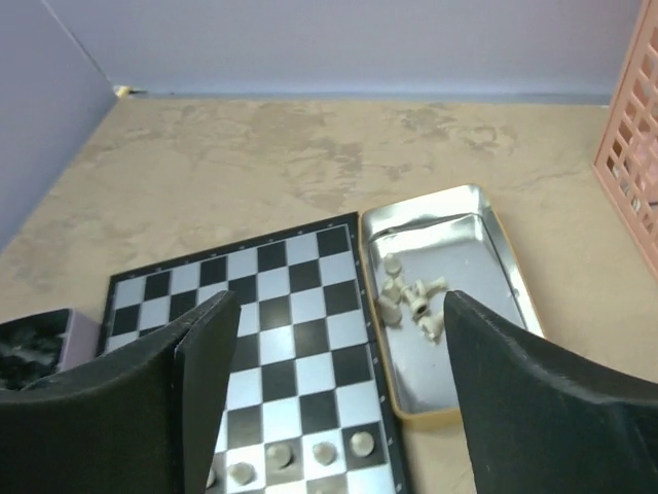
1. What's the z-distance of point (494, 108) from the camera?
The depth is 50.6 centimeters.
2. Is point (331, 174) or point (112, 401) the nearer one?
Closer: point (112, 401)
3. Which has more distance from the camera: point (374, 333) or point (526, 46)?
Point (526, 46), I'd say.
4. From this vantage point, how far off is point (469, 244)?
Approximately 41.4 centimeters.
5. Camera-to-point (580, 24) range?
Roughly 43.7 centimeters from the viewpoint.
